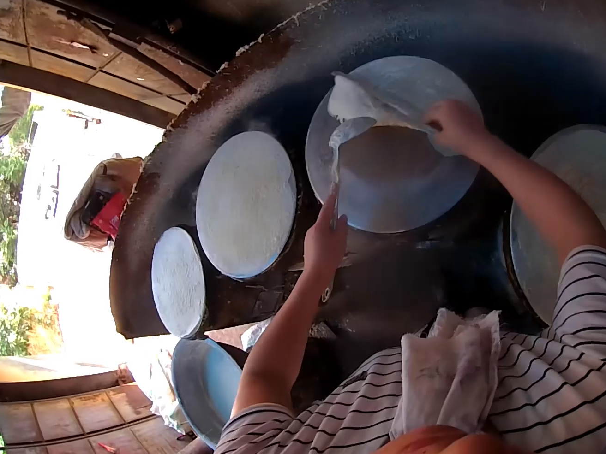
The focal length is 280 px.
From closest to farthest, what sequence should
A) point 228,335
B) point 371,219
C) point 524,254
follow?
point 524,254 → point 371,219 → point 228,335

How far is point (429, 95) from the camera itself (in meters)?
0.447

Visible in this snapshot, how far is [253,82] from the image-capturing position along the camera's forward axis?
693 mm

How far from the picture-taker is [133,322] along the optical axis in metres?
1.139

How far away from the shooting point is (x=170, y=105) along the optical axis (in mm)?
1526

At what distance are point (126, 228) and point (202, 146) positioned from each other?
1.478ft

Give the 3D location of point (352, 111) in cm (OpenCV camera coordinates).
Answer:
(9.9, -23.6, 53.9)

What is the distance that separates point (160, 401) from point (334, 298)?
7.175 ft

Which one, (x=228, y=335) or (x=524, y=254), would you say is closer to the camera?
(x=524, y=254)

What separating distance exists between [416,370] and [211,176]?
2.394 feet

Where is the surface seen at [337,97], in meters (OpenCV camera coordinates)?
(0.071, -0.282, 0.569)

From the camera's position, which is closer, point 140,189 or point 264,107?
point 264,107

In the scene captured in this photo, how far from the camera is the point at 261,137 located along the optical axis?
67.3 centimetres

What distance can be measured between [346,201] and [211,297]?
51.5 cm

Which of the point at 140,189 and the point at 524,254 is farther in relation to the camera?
the point at 140,189

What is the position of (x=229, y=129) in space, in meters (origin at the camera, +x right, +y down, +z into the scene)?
(-0.245, -0.316, 0.871)

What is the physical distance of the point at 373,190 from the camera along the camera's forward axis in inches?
20.22

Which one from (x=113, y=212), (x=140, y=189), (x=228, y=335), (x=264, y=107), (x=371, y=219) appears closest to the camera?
(x=371, y=219)

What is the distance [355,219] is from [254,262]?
265 millimetres

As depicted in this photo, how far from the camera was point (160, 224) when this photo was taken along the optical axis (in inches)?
44.25

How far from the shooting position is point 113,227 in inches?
64.74

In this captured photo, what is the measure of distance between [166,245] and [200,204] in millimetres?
261

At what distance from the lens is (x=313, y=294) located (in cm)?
42.4
